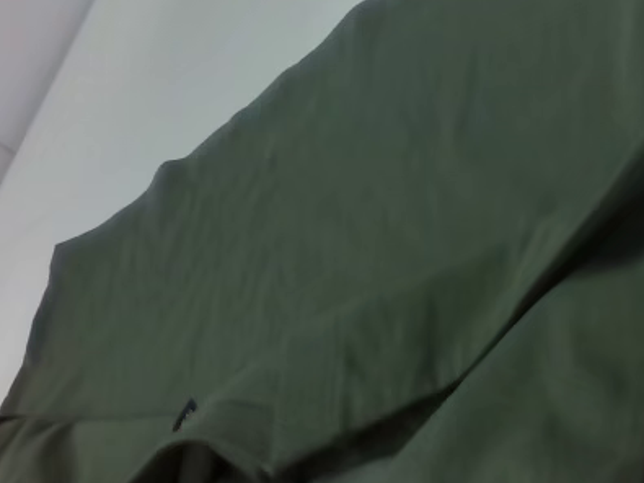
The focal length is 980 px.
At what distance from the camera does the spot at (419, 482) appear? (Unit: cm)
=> Approximately 29.4 cm.
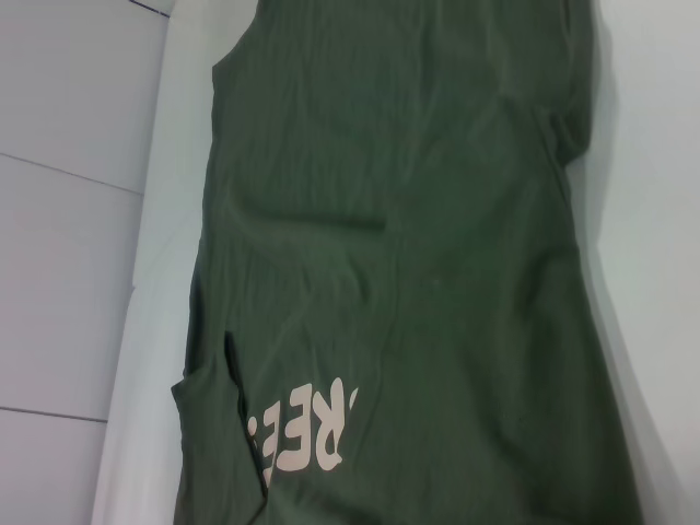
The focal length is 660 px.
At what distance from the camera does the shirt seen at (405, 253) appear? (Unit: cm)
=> Approximately 35.5 cm.
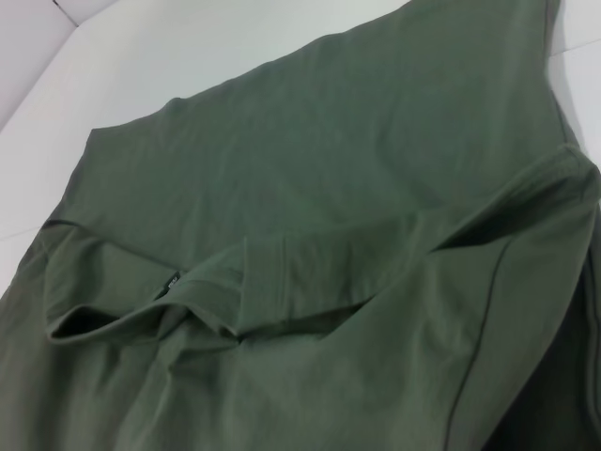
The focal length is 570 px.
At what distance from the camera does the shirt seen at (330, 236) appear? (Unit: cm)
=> Approximately 35.1 cm.
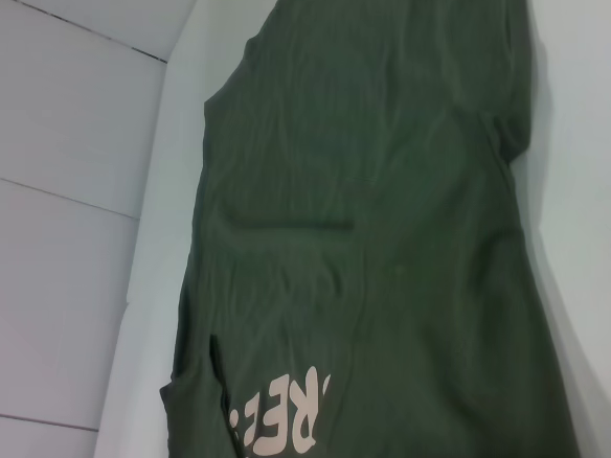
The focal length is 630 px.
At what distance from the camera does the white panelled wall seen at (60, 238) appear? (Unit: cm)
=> Approximately 110.5 cm.
